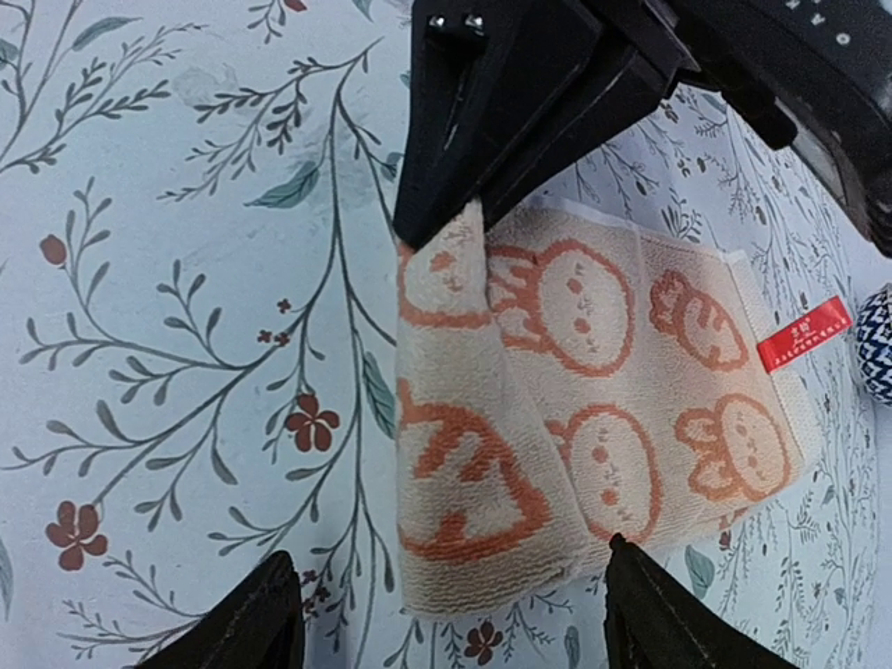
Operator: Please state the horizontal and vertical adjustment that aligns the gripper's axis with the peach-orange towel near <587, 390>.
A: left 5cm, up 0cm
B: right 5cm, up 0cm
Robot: B
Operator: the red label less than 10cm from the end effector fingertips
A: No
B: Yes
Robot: A
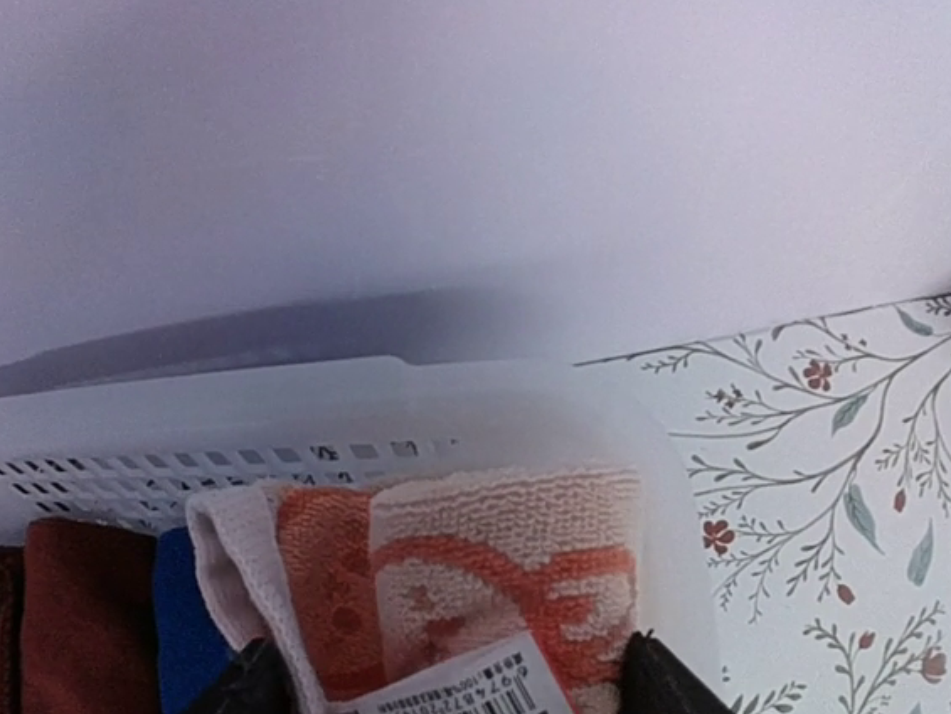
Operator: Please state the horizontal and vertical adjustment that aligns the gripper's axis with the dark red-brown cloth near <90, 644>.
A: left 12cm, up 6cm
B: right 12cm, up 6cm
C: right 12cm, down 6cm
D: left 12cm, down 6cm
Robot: D
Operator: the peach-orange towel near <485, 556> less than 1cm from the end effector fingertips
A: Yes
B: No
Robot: B
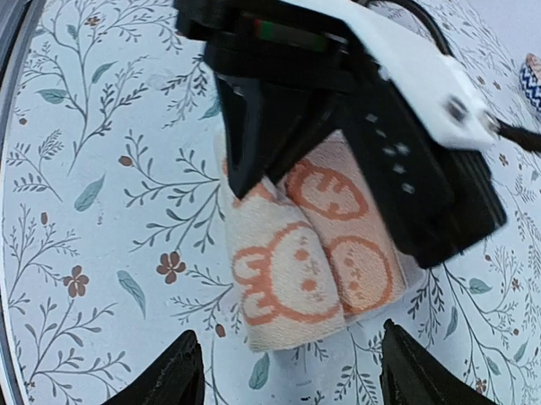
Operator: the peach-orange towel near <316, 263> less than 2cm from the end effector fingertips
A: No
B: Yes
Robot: A
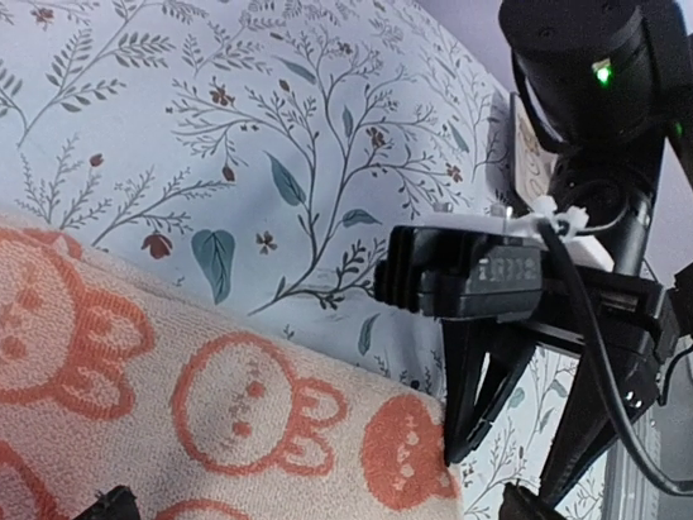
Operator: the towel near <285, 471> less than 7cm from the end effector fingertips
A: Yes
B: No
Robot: A
